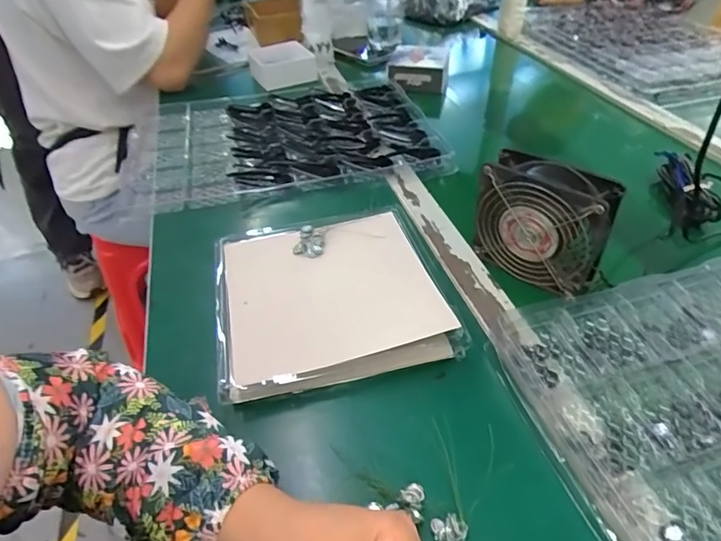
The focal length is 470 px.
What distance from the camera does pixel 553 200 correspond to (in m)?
0.423

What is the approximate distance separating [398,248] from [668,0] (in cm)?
120.5

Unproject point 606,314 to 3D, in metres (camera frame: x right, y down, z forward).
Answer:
(0.218, 0.039, 0.416)

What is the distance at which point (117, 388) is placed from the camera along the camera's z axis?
31.6 centimetres

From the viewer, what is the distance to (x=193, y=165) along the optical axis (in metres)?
0.692

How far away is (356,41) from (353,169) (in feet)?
2.390

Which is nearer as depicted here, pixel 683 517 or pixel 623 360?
pixel 683 517

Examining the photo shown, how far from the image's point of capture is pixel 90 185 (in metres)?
1.001

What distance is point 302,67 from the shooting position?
0.917 meters

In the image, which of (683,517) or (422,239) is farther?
(422,239)

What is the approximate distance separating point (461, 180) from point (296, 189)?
0.850ft

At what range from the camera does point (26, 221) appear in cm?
241.7

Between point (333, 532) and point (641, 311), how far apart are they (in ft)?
1.127

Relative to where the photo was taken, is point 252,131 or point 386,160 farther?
point 252,131

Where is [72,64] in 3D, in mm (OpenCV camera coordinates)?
(-530, -379, 864)

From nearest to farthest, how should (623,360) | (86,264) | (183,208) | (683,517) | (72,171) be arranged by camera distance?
(683,517) → (623,360) → (183,208) → (72,171) → (86,264)

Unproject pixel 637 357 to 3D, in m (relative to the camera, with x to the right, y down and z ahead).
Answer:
(0.227, 0.071, 0.385)

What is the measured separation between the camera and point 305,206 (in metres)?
0.603

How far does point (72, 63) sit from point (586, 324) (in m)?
0.953

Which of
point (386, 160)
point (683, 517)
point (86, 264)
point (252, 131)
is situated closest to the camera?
point (683, 517)

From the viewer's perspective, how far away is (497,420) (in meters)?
0.372

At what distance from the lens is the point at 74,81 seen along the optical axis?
88.5cm

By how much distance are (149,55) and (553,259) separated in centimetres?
75.9
